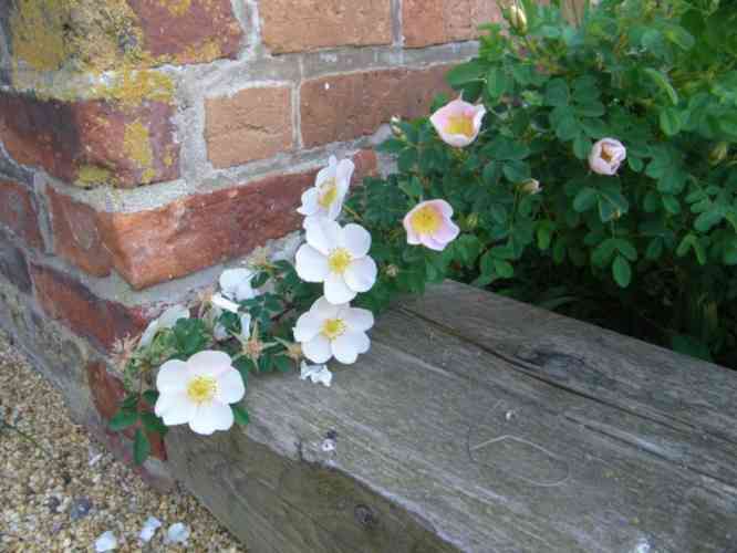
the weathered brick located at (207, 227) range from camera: 885 millimeters
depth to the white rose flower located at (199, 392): 761 millimeters
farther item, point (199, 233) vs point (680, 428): point (199, 233)
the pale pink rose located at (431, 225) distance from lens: 770 millimeters
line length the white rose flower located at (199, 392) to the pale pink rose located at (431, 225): 214 millimeters
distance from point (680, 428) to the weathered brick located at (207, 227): 423 millimeters
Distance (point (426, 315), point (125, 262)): 263 millimeters
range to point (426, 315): 900 millimeters
